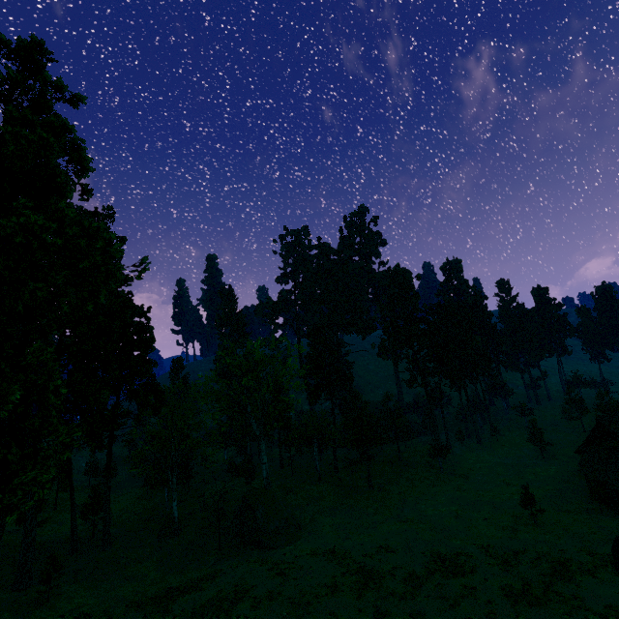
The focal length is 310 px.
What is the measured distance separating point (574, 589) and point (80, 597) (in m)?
40.0

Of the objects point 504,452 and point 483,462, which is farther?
point 504,452

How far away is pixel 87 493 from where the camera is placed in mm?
59719

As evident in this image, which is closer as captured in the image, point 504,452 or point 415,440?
point 504,452

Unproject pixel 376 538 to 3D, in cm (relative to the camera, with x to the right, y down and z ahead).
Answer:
(720, 2450, 3316)

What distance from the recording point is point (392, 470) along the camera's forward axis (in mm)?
50719

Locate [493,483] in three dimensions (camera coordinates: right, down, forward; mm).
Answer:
(25654, 24173, 43094)

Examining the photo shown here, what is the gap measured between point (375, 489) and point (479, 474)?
16.7 m

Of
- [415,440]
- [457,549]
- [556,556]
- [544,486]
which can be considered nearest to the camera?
[556,556]

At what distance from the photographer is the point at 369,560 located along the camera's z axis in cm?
2861

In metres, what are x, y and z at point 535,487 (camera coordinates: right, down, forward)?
(28.80, 22.76, 39.47)

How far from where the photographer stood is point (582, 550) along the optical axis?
85.0ft

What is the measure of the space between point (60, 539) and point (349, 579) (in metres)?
37.3

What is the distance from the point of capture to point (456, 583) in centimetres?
2428

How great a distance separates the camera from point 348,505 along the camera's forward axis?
136 ft

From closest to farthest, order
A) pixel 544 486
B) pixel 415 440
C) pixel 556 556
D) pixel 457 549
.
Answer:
1. pixel 556 556
2. pixel 457 549
3. pixel 544 486
4. pixel 415 440

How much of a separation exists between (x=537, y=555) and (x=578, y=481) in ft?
69.2

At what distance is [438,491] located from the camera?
142 feet

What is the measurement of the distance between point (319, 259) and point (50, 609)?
66881 mm

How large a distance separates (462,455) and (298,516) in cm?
3390

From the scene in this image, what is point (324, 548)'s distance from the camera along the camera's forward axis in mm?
31734

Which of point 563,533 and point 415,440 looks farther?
point 415,440

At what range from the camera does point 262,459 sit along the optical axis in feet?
139
